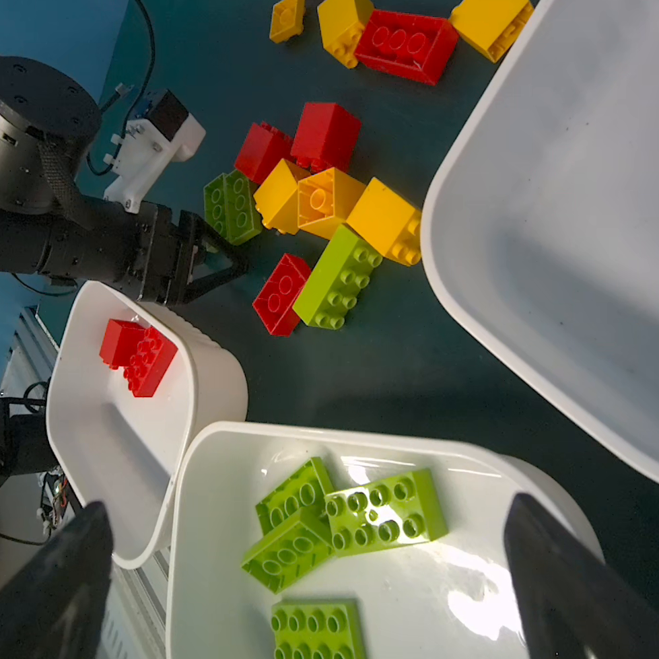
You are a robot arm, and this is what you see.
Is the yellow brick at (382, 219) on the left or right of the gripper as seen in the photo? Right, I think.
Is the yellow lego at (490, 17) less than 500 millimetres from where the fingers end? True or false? true
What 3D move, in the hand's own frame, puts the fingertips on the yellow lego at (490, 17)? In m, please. The gripper should go 0.115 metres to the right, 0.089 metres up and 0.233 metres forward.
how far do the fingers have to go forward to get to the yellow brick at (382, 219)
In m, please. The yellow brick at (382, 219): 0.190 metres.
